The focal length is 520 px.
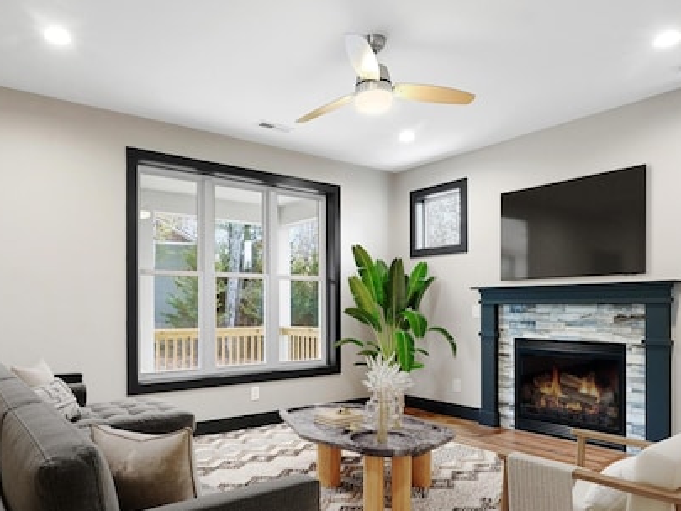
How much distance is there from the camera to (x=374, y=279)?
5307 mm

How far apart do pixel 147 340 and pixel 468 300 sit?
3.14 meters

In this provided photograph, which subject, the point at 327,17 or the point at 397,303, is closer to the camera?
the point at 327,17

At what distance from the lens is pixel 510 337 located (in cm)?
491

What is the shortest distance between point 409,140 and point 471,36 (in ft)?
6.06

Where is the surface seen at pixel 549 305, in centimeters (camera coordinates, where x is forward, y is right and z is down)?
(464, 179, 45)

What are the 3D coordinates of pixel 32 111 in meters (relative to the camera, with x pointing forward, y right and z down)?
(3.76, -2.26, -1.05)

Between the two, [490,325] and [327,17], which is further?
[490,325]

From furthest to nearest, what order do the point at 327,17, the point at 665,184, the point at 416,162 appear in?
the point at 416,162 > the point at 665,184 > the point at 327,17

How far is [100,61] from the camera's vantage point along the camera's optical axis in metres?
3.31

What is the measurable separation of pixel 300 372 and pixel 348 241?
1.53 m

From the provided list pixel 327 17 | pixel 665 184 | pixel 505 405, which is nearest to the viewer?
pixel 327 17

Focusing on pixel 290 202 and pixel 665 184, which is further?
pixel 290 202

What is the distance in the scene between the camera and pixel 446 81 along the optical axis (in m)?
3.79

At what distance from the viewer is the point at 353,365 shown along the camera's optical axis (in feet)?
18.6

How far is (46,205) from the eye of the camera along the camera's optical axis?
3.75 meters

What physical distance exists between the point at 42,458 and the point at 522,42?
3.29m

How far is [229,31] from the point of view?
3.04m

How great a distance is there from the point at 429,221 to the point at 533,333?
1.75 metres

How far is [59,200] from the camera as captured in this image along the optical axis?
3.81 metres

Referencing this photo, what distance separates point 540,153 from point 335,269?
221cm

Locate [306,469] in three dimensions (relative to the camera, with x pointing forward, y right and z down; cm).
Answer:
(347, -24, 149)

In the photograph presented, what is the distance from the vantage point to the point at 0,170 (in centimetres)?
357
